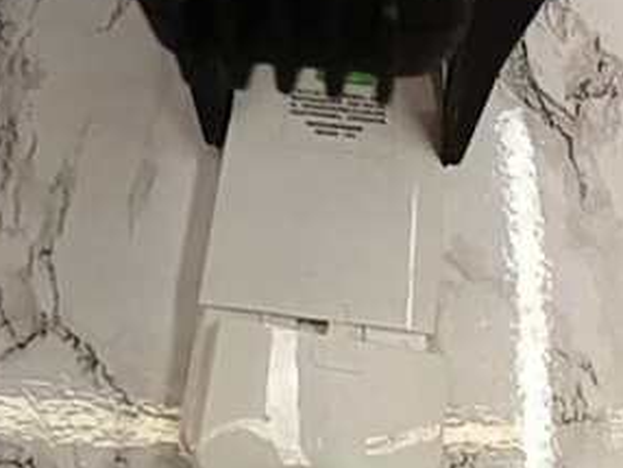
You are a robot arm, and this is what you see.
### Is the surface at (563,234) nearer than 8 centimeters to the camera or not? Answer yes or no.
No

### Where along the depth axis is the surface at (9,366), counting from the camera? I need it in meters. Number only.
0.174

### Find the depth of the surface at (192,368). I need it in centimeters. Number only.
16.4

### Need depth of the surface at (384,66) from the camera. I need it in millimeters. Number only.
70

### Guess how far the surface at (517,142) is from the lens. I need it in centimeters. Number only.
20.2

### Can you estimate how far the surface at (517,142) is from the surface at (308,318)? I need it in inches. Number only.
3.2

